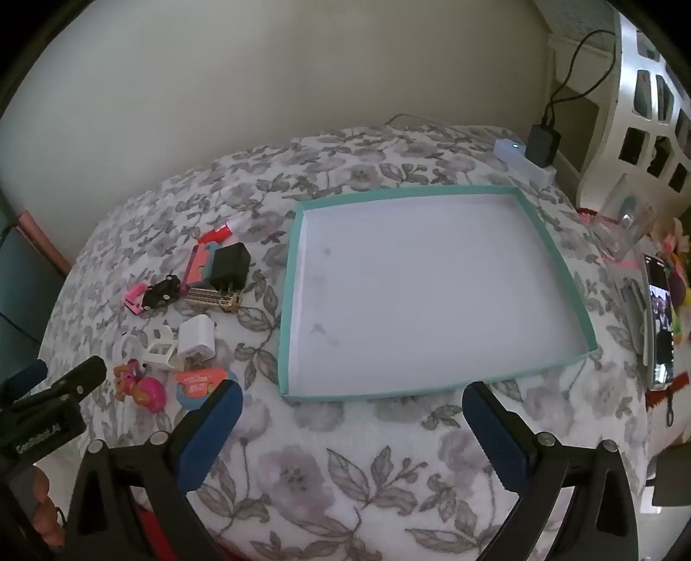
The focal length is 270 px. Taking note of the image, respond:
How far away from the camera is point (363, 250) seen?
29.6 centimetres

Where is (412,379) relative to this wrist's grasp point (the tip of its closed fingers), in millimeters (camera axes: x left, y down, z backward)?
(-52, 29, -89)

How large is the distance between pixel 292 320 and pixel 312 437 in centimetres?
11.5

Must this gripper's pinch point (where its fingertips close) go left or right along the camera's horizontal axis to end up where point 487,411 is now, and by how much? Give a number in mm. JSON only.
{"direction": "right", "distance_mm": 48}

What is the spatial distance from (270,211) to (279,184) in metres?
0.07

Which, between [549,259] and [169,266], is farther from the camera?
[169,266]

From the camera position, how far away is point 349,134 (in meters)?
0.47

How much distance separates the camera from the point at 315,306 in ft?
0.89

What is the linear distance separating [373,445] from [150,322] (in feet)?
1.11

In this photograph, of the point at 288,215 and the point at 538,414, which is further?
the point at 288,215

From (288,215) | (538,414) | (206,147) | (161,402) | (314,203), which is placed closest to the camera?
(538,414)

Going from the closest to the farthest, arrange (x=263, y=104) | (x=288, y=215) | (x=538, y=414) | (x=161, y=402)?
(x=538, y=414), (x=161, y=402), (x=288, y=215), (x=263, y=104)

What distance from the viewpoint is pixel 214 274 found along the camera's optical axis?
283mm

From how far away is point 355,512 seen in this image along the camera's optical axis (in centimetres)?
16.7

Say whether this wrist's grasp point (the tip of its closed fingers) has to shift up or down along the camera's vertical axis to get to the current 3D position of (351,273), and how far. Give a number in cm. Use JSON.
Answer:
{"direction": "up", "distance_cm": 6.9}

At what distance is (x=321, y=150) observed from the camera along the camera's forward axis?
44.5 centimetres

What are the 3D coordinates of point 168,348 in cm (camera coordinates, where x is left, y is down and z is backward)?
(21.5, 5.3, -25.8)

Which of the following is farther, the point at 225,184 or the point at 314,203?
the point at 225,184

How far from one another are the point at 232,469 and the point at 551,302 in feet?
1.20

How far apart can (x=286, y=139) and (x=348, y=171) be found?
0.798 ft

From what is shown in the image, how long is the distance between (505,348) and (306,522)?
0.24m

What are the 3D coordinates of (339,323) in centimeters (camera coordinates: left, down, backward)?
(1.0, 1.9, -25.7)

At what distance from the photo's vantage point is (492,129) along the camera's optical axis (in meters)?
0.43

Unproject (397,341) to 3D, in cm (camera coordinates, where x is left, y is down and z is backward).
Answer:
(-4.3, 3.5, -23.7)

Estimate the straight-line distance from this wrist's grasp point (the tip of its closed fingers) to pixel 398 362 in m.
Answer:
0.11

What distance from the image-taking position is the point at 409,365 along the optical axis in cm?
22.5

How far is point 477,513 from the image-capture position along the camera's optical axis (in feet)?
0.48
